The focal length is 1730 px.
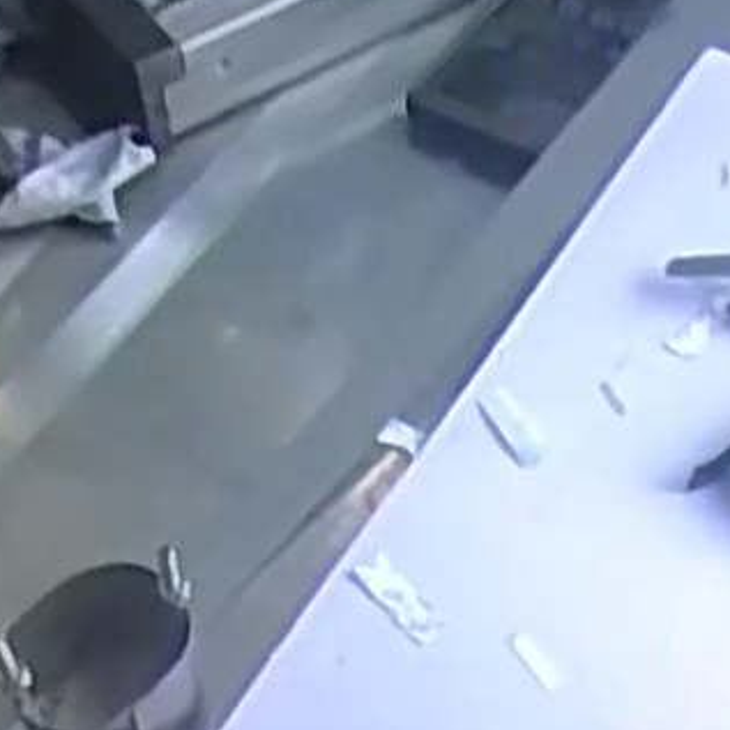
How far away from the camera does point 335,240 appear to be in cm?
76.1

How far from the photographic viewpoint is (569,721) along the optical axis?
0.58 meters

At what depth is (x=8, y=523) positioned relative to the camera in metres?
0.66

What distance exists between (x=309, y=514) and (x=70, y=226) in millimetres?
186

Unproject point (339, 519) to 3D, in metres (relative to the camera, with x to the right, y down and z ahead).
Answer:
(-0.010, 0.058, 0.655)

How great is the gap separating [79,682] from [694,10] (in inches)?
16.91

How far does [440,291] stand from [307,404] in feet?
0.27

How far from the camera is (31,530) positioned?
65.6cm

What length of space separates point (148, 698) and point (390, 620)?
0.10 metres

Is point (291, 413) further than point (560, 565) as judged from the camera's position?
Yes

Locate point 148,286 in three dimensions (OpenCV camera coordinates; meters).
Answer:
(-0.094, -0.033, 0.771)

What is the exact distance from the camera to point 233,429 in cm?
68.7

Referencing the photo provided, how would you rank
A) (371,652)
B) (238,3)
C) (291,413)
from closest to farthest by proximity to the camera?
(371,652) → (291,413) → (238,3)

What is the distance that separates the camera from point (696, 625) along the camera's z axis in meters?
0.61

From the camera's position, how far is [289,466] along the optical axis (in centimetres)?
67.9

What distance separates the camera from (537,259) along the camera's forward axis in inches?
28.88

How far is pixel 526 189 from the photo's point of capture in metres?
0.75

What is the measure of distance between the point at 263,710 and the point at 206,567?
0.07 meters

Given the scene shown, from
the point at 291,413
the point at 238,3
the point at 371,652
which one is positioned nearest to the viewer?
the point at 371,652

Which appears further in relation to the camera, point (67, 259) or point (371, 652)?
point (67, 259)

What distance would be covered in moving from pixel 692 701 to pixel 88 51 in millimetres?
405

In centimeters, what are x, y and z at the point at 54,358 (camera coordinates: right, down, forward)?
(-13.8, -0.2, 78.4)
